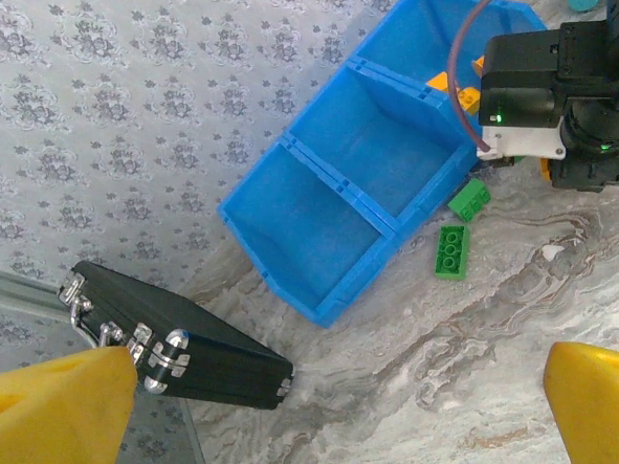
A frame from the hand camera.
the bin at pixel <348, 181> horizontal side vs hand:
right
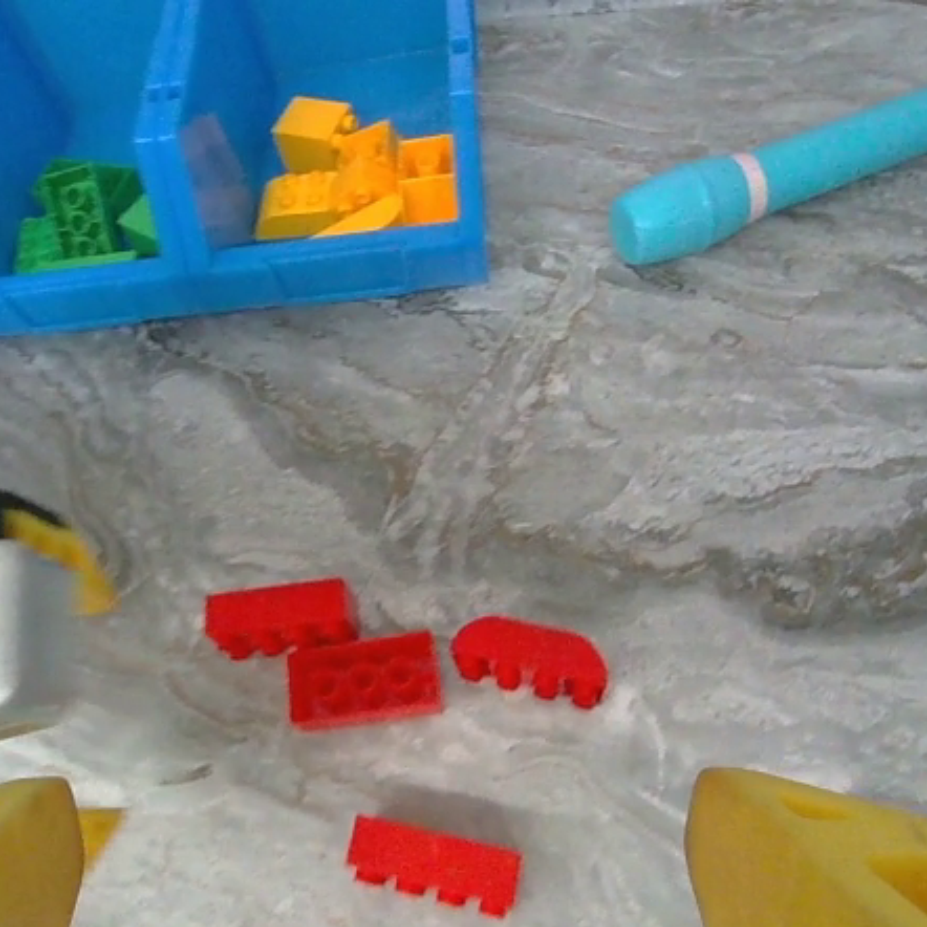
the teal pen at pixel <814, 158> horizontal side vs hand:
right
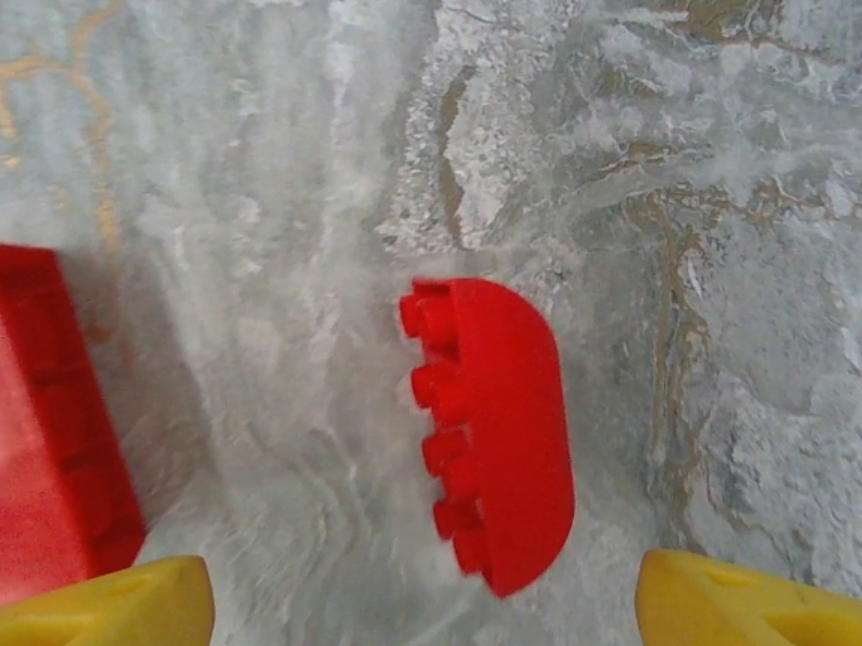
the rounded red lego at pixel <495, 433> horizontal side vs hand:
right
